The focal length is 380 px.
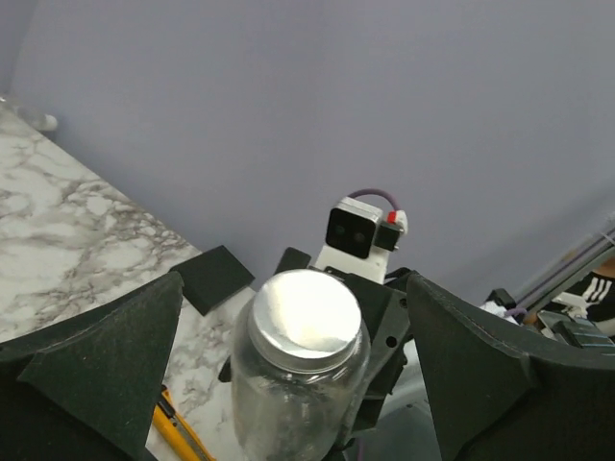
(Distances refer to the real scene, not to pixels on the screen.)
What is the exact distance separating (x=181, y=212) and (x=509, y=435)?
77.5 cm

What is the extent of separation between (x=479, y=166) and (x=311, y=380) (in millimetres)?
603

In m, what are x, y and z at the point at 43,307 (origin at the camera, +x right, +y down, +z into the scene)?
(-0.343, 0.093, 0.478)

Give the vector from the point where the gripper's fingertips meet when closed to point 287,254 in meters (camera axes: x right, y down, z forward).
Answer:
(-0.012, -0.003, 0.154)

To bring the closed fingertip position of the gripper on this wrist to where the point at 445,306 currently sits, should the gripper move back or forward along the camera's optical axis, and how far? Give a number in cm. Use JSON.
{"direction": "back", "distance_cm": 4.2}

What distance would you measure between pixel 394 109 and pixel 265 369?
1.882ft

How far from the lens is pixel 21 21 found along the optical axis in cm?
65.7

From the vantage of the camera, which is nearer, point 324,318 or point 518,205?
point 324,318

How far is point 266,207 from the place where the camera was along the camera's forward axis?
74.9cm

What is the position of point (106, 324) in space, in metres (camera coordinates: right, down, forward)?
(-0.051, 0.022, 0.094)

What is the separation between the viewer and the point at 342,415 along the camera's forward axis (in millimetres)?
197

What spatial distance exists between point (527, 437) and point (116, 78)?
0.811m

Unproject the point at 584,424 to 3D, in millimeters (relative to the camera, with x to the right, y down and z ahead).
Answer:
(42, 29, 57)

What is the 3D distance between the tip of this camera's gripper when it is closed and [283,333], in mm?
29

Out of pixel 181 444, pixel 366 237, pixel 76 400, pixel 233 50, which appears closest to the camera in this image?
pixel 76 400

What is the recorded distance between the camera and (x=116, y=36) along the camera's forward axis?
0.664m

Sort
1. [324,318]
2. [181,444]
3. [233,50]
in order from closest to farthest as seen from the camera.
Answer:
1. [324,318]
2. [181,444]
3. [233,50]

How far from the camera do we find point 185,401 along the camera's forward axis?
1.673 ft

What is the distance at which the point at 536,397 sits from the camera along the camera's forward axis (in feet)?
0.213

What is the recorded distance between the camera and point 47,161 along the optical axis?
0.670 m

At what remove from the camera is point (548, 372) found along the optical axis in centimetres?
6.2

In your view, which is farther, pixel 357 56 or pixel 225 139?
pixel 225 139

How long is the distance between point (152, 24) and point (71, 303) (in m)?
0.483

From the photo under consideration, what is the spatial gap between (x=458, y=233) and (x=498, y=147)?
16.9cm

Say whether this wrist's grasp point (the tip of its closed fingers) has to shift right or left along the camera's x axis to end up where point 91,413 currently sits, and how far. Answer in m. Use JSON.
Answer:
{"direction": "left", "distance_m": 0.044}

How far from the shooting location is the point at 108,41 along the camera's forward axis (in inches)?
26.34

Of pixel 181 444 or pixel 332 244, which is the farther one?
pixel 181 444
